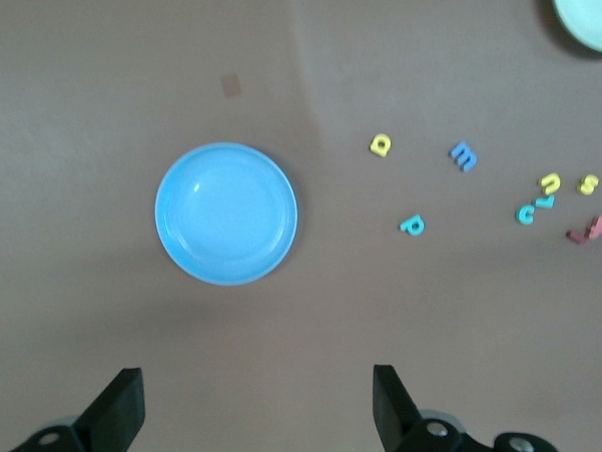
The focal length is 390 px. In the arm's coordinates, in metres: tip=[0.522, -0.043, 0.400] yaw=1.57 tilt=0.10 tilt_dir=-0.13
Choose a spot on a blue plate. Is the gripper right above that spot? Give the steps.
Blue plate: pixel (226, 204)
Where the gripper would land: (281, 219)
Gap right in the image ~ -0.077 m
Gap up in the image ~ 0.022 m
Image right, in the arm's axes = (cos(yaw), sin(yaw)) = (cos(1.57), sin(1.57)) = (0.001, 1.000)
Image up, in the arm's axes = (-sin(yaw), cos(yaw)) = (-1.000, 0.001)
Move = gap right * image right + gap up * image up = -0.077 * (0.001, 1.000) + 0.022 * (-1.000, 0.001) = (-0.022, -0.077) m
Target = tip + move = (0.522, -0.043) + (-0.022, -0.077) = (0.500, -0.120) m
Distance to move = sqrt((-0.022)**2 + (-0.077)**2) = 0.080 m
Lined up (within 0.02 m)? 0.080 >= 0.02, so no
